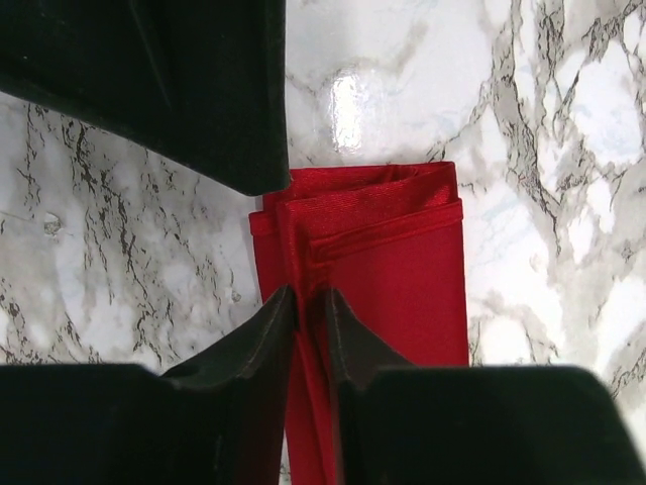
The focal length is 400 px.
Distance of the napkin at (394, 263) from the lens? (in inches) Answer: About 6.3 inches
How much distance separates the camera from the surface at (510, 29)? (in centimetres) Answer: About 17.1 centimetres
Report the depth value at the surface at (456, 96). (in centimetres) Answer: About 17.0 centimetres
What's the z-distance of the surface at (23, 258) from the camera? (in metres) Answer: About 0.140 metres
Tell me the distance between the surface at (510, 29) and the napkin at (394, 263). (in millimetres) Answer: About 115 millimetres
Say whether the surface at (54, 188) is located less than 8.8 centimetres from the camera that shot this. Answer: Nope
